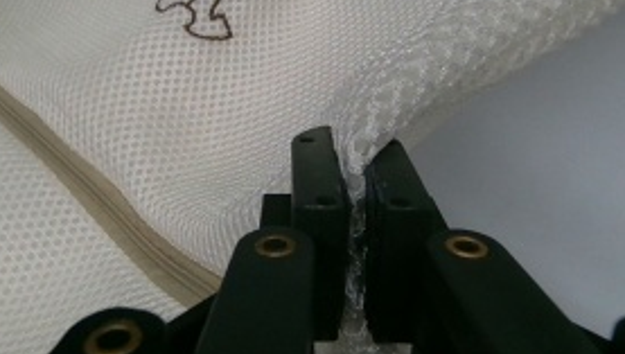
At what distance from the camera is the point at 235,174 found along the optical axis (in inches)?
7.82

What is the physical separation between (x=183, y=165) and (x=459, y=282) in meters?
0.16

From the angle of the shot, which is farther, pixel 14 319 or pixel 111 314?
pixel 14 319

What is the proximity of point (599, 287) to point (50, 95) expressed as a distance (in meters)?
0.23

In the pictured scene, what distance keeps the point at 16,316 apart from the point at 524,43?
0.630 ft

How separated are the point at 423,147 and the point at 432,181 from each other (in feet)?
0.05

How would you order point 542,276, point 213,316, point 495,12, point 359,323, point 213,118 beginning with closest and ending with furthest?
point 213,316
point 359,323
point 495,12
point 542,276
point 213,118

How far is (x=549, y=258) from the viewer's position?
0.17m

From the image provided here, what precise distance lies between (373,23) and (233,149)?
0.269 ft

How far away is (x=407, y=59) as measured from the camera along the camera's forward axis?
0.11 m

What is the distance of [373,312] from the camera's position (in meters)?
0.08

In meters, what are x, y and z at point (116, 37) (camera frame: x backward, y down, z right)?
(-0.228, -0.067, -0.094)

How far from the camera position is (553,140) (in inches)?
7.38

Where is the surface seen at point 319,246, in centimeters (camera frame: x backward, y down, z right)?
(-8.2, 1.1, 0.1)

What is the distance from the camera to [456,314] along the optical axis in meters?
0.06

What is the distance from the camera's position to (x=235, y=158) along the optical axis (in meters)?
0.20

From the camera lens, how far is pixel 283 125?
0.20m

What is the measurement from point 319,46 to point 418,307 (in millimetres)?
159

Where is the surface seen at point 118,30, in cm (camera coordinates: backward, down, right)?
(-23.0, -7.1, -9.4)

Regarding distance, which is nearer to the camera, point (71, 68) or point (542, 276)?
point (542, 276)

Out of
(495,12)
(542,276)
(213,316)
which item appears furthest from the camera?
(542,276)

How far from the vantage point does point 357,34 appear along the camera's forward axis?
0.699 feet

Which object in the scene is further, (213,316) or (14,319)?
(14,319)
